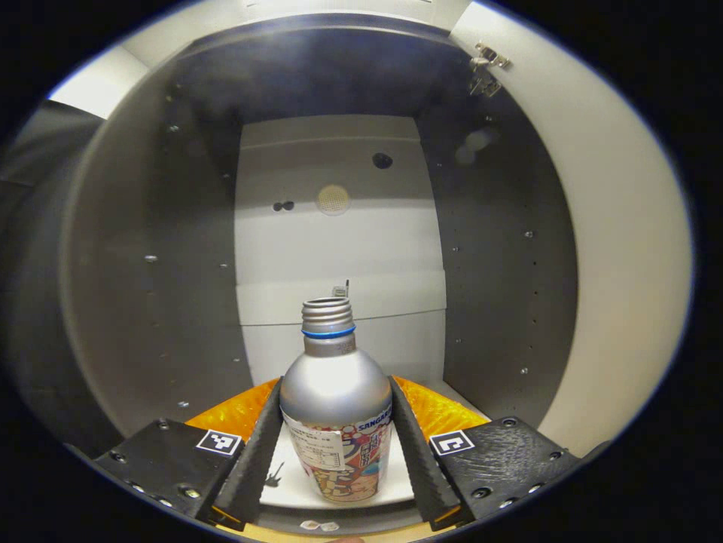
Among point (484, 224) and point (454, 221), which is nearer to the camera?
point (484, 224)

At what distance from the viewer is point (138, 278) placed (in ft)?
0.45

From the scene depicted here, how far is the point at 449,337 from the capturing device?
0.34 metres

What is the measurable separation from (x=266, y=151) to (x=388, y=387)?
0.44 meters

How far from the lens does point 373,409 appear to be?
9.7 centimetres

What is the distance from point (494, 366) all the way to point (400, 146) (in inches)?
16.73

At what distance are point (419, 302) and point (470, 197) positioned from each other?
0.19 m

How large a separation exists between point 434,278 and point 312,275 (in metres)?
0.19

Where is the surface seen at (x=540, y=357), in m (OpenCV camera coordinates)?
(0.158, 0.082, 0.154)

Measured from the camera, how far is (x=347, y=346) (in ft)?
0.37

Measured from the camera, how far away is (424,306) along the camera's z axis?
36.2 centimetres

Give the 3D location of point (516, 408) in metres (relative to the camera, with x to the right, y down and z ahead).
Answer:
(0.161, 0.154, 0.168)

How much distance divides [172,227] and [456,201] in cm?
34.6

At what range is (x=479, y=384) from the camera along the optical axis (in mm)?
247

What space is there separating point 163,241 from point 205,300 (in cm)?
10.4

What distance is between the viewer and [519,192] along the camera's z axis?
17.6 centimetres

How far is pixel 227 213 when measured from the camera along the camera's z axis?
0.32 m

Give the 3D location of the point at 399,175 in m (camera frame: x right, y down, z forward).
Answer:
(0.068, -0.188, 0.384)

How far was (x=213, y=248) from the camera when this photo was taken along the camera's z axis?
276 millimetres

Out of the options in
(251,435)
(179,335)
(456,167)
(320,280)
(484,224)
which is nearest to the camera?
(251,435)

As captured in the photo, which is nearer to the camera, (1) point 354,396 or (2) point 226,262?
(1) point 354,396

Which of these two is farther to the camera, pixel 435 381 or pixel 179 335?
pixel 435 381

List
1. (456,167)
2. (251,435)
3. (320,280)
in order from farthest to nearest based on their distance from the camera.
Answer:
(320,280) > (456,167) > (251,435)
